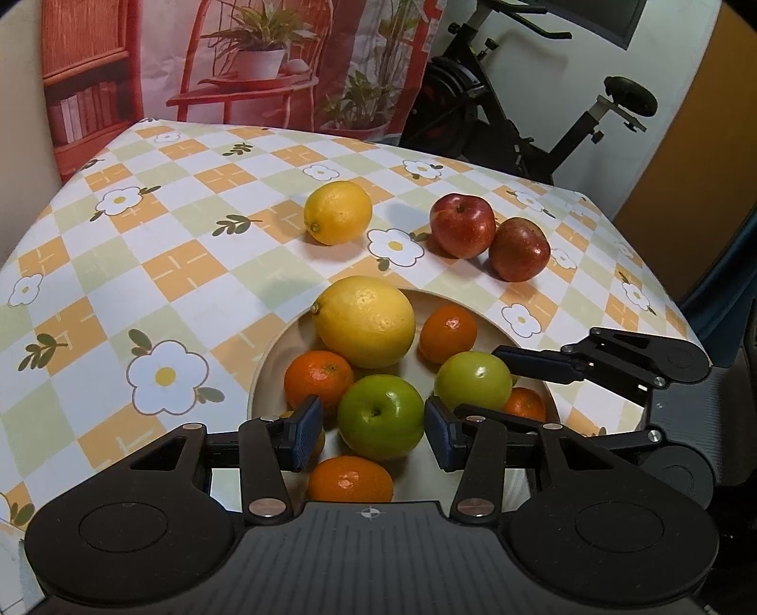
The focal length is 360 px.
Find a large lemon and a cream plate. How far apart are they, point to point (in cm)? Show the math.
Large lemon: pixel (365, 322), depth ~ 19.3 cm
Cream plate: pixel (259, 379), depth ~ 18.3 cm
Difference in the image plane ~ 6.5 cm
Depth difference = 19.3 - 18.3 = 1.0 cm
Distance = sqrt(difference in the image plane**2 + depth difference**2) = sqrt(6.5**2 + 1.0**2) = 6.6 cm
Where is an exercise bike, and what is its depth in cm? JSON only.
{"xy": [505, 140], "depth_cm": 109.8}
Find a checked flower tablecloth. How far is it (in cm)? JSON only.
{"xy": [166, 265], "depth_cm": 25.2}
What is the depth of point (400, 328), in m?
0.205
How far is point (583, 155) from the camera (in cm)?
118.1
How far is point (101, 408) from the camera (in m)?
0.168
